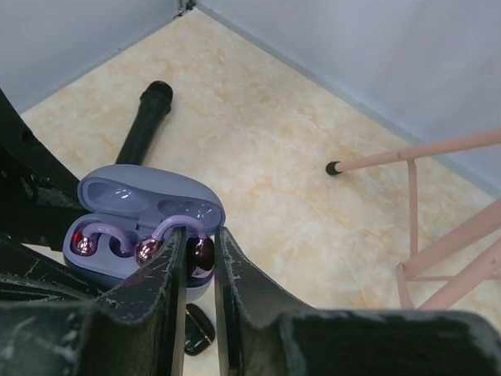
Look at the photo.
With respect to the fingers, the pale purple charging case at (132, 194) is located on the left.
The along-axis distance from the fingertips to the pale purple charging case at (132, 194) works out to 1.1cm.
